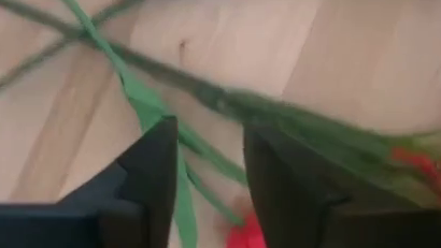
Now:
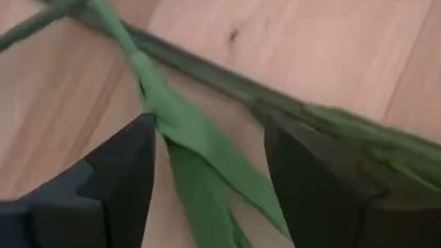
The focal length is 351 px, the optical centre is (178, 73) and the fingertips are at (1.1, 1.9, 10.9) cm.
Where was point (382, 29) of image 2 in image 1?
[281, 37]
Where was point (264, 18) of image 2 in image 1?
[203, 34]
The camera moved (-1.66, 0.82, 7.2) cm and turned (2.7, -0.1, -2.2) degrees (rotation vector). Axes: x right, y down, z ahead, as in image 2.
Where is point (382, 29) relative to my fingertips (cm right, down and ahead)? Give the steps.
In image 1: (281, 37)
Lens distortion: small
With the camera's turn undone = (281, 37) rotated by (-2.7, 0.1, 2.2) degrees = (282, 58)
Disparity in x = 282 - 382 = -100 px
Pixels from centre = 282 - 178 = 104 px
Depth = (focal length * move right - pixels from centre * move ahead) / disparity = (351 * (-1.66) - 104 * 7.2) / (-100) = (-582.66 - 748.8) / (-100) = -1331.46 / (-100) = 13.3 cm
Right of the camera = (x - centre x) * depth / focal length = (382 - 178) * 13.3 / 351 = 7.7 cm
Down from the camera = (y - centre y) * depth / focal length = (29 - 73) * 13.3 / 351 = -1.7 cm
From the fingertips = (right, down, depth) - fingertips = (7.7, -1.7, 13.3) - (1.1, 1.9, 10.9) = (6.6, -3.6, 2.4) cm
Would closing now pinch that exact spot? no
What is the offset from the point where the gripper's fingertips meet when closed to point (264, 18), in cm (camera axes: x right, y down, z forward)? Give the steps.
In image 1: (203, 34)
Lens distortion: small
With the camera's turn undone = (203, 34) rotated by (-2.7, 0.1, 2.2) degrees = (205, 52)
Disparity in x = 205 - 264 = -59 px
Pixels from centre = 205 - 178 = 27 px
Depth = (focal length * move right - pixels from centre * move ahead) / disparity = (351 * (-1.66) - 27 * 7.2) / (-59) = (-582.66 - 194.4) / (-59) = -777.06 / (-59) = 13.2 cm
Right of the camera = (x - centre x) * depth / focal length = (264 - 178) * 13.2 / 351 = 3.2 cm
Down from the camera = (y - centre y) * depth / focal length = (18 - 73) * 13.2 / 351 = -2.1 cm
From the fingertips = (right, down, depth) - fingertips = (3.2, -2.1, 13.2) - (1.1, 1.9, 10.9) = (2.1, -4.0, 2.3) cm
Would closing now pinch that exact spot? no
